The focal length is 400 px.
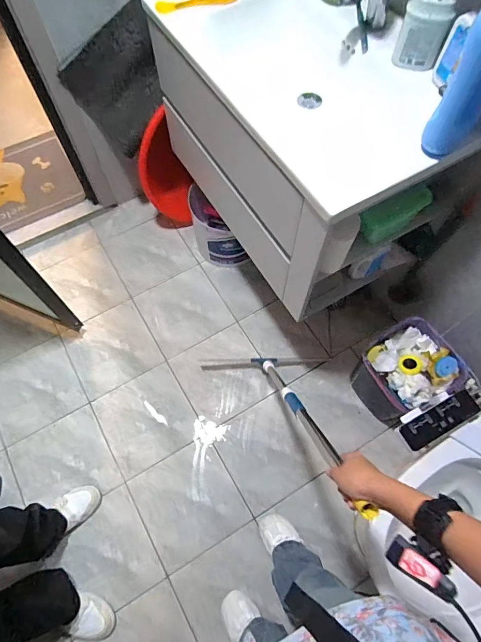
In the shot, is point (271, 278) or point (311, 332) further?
point (311, 332)

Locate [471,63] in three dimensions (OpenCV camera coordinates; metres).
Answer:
(0.345, -0.383, 0.600)

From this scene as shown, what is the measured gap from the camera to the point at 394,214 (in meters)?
0.890

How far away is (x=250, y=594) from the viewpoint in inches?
44.21

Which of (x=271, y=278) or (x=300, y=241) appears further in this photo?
(x=271, y=278)

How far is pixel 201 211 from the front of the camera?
1.418 m

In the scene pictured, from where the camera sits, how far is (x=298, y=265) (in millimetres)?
910

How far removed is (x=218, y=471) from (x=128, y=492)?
28.7 cm

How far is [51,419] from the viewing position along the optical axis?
4.227ft

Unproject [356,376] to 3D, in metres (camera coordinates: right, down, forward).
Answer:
(0.384, 0.184, 1.324)

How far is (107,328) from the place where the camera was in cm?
145.0

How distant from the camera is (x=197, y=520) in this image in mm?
1196

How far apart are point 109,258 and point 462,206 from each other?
1.199 m

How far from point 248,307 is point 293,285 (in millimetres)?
512

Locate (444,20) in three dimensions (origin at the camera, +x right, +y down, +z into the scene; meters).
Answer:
(0.378, -0.556, 0.746)

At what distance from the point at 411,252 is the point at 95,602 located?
1.344 meters

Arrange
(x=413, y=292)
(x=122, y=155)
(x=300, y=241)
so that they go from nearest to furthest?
1. (x=300, y=241)
2. (x=413, y=292)
3. (x=122, y=155)

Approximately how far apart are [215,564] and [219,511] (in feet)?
0.458

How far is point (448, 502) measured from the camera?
42.9 centimetres

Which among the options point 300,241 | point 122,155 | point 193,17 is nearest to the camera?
point 300,241

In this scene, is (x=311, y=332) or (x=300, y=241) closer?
(x=300, y=241)

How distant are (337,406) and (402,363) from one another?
282 mm

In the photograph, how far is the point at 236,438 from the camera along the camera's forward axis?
4.221 feet
